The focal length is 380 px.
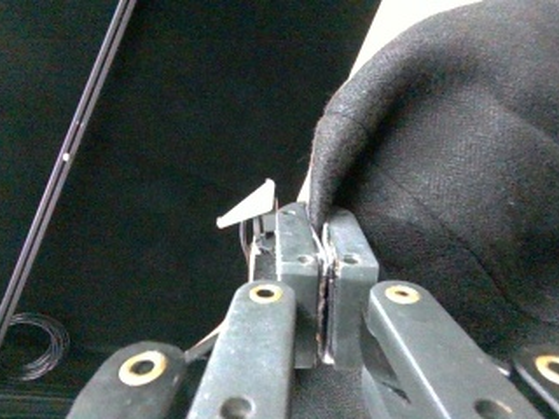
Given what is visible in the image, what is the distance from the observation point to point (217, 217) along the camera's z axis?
1371mm

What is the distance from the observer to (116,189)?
1208mm

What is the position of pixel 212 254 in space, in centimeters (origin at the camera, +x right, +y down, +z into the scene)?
(-25.0, 16.6, 141.2)

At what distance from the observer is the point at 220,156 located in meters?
1.304

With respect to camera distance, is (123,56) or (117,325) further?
(117,325)

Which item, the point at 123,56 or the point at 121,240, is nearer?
the point at 123,56

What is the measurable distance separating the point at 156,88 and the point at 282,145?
466 mm

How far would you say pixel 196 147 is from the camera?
4.144 ft

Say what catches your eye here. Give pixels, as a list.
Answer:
- black fabric (502, 164)

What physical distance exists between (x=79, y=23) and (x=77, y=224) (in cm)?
58.9

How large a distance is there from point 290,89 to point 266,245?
3.173ft

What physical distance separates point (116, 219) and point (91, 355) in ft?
1.747

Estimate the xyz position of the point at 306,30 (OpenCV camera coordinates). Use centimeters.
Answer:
(9.2, -60.6, 127.9)

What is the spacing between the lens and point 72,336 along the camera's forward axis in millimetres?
1315

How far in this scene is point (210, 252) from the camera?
1408 mm

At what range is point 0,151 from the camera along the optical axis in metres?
1.051

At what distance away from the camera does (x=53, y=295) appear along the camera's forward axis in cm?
124.4
